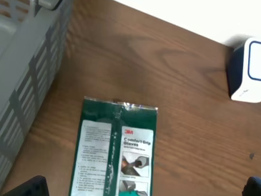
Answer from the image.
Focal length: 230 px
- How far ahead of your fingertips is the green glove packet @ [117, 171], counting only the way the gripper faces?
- 242 mm
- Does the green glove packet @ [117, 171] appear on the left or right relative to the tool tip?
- Left
